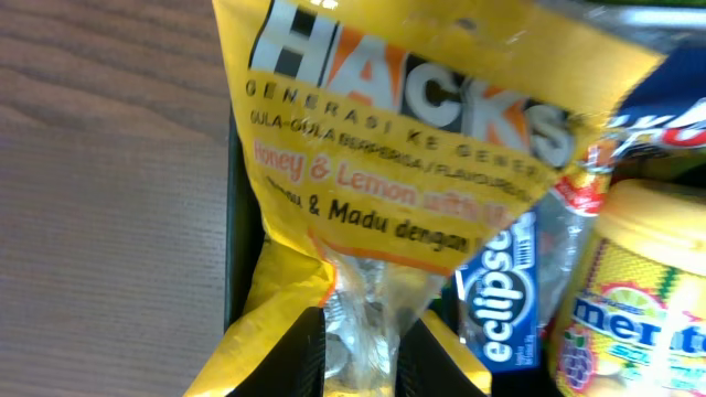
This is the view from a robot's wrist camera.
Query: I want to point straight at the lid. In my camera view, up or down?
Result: Up.
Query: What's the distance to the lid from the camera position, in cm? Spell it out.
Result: Twelve centimetres.
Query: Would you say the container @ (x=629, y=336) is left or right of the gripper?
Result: Right.
